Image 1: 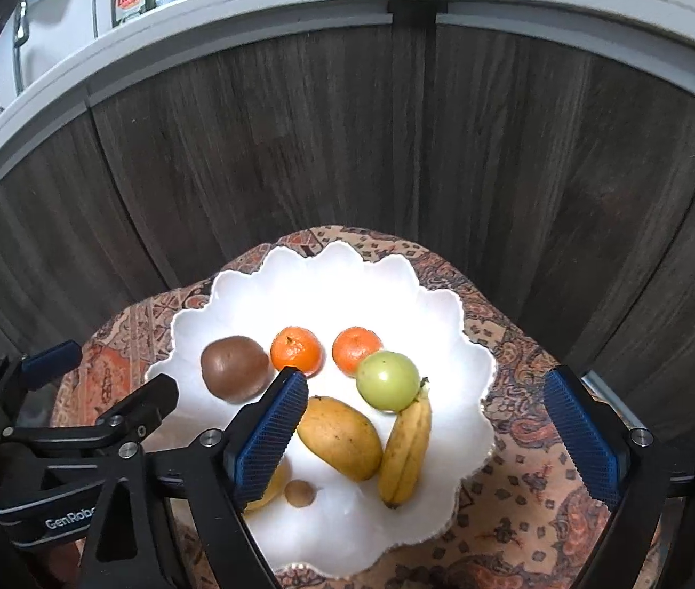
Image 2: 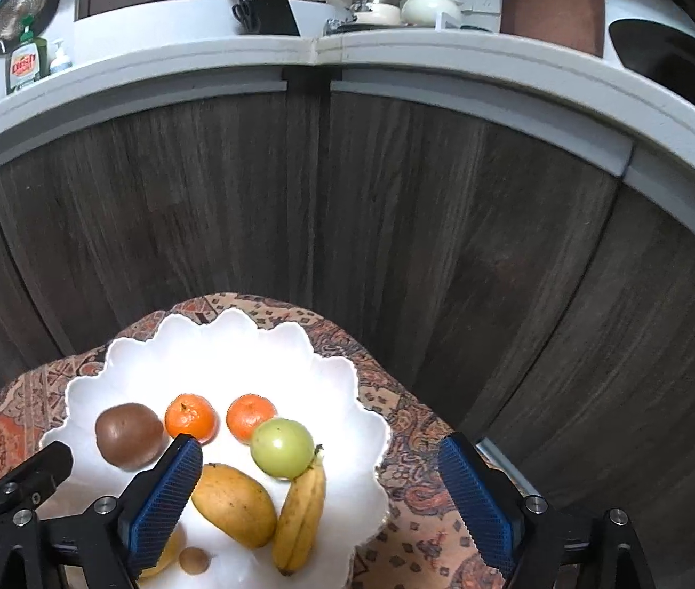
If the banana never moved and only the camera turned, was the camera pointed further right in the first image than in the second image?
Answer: no
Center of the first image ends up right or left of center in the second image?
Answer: left
